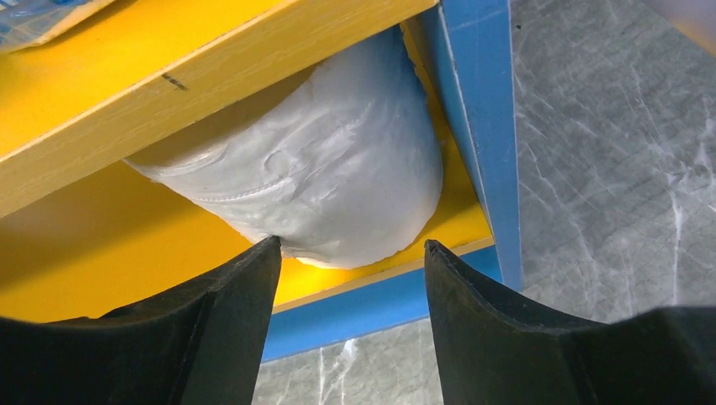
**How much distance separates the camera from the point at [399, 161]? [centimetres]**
13.3 centimetres

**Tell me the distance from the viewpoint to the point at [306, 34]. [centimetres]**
6.0 centimetres

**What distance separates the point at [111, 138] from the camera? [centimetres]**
7.1 centimetres

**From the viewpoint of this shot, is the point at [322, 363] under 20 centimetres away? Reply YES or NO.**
NO

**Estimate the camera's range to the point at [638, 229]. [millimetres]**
266 millimetres

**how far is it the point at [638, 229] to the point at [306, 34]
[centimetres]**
29.9 centimetres

